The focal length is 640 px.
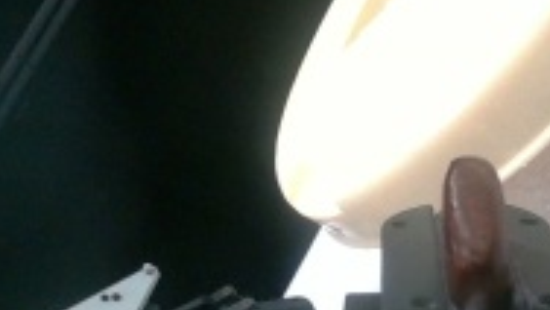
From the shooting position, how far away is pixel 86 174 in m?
1.167

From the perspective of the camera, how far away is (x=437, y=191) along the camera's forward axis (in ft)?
0.489

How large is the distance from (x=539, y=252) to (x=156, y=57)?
1.161 metres

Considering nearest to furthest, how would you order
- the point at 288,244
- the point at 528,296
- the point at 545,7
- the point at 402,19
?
the point at 528,296 < the point at 545,7 < the point at 402,19 < the point at 288,244

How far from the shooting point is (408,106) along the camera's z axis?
0.150 m

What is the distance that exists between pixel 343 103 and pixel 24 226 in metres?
1.015

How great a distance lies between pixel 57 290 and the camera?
1.147 meters

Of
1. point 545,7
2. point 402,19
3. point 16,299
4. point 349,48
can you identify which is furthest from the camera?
point 16,299

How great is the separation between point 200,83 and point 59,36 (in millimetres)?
234

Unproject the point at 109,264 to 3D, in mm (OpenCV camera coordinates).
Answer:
(-281, 195, 1174)

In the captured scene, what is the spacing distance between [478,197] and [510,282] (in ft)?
0.042

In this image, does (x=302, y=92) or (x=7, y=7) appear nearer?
(x=302, y=92)

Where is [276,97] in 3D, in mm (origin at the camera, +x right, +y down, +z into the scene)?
(9, -108, 1265)

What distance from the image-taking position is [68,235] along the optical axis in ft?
3.790

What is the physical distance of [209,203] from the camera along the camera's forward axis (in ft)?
4.022

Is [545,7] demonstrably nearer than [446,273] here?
No

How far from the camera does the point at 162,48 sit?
1209mm

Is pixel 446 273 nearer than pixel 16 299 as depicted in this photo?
Yes

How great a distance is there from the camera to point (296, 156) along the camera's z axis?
0.219 meters

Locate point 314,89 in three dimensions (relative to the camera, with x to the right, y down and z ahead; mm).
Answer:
(17, -26, 256)

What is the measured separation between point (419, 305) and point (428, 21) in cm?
16.2

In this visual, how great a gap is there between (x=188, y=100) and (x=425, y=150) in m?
1.097

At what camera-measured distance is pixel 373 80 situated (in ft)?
0.712
